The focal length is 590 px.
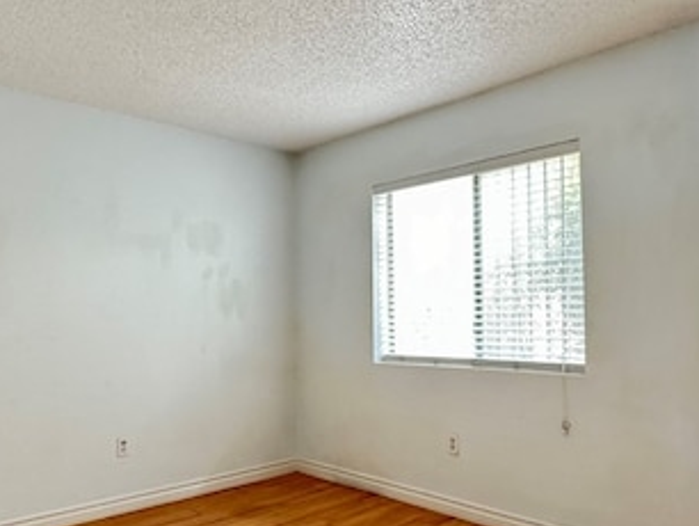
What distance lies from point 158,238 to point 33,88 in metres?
1.06

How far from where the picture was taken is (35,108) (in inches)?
134

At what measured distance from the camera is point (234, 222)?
13.8 ft

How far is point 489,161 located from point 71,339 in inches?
101

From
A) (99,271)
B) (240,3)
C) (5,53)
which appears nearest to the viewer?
(240,3)

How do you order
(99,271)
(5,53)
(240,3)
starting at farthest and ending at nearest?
(99,271) → (5,53) → (240,3)

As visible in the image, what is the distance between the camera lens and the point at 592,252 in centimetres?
279

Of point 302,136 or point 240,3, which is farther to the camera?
point 302,136

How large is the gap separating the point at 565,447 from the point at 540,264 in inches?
36.6

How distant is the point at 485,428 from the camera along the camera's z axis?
3.18m

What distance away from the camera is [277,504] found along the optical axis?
141 inches

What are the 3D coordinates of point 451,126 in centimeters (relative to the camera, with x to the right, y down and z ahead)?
(61, -80, 352)

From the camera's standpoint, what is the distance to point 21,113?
3.35 meters

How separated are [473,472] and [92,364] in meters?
2.26

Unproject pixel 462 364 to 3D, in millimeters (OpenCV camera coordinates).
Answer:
(660, 590, 3355)

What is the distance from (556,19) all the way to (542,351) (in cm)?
157

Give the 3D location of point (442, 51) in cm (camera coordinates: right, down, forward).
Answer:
(45, -99, 283)

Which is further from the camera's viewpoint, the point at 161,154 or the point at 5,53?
the point at 161,154

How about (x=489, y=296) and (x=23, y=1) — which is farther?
(x=489, y=296)

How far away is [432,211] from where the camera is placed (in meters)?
3.68

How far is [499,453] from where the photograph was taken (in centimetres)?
309

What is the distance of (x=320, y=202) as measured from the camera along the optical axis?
14.3 feet

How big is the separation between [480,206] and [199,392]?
216cm
